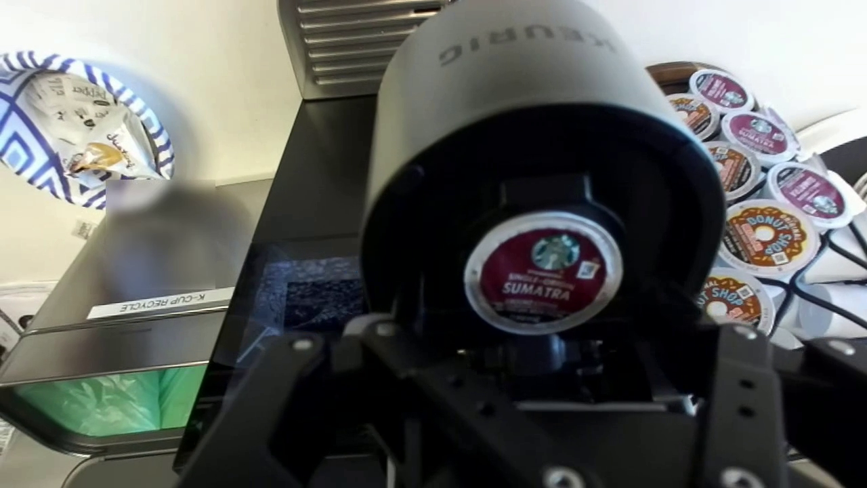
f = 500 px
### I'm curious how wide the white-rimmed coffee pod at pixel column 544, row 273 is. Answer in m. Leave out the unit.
0.051

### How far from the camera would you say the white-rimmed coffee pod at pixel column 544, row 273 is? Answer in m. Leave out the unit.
0.158

